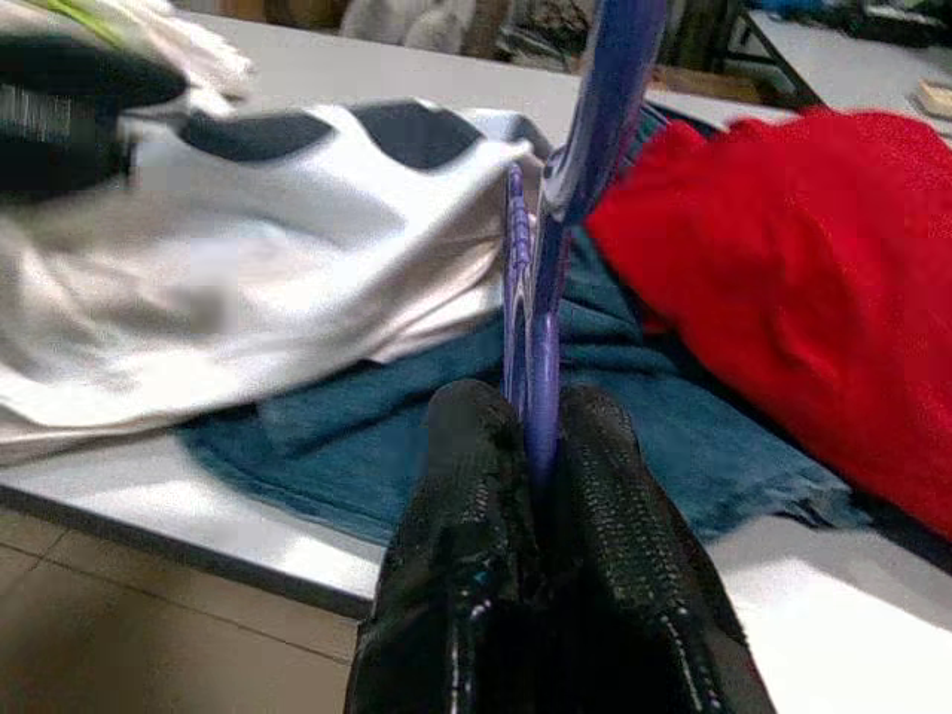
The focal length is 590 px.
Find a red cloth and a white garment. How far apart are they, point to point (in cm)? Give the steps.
Red cloth: at (789, 244), depth ≈ 25.3 cm
White garment: at (216, 283), depth ≈ 23.2 cm
Offset across the image ≈ 23.7 cm
Depth offset = 25.3 − 23.2 = 2.1 cm
Distance = √(offset across the image² + depth offset²) = √(23.7² + 2.1²) = 23.8 cm
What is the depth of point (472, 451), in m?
0.07
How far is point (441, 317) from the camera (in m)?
0.26
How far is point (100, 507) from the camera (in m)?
0.22
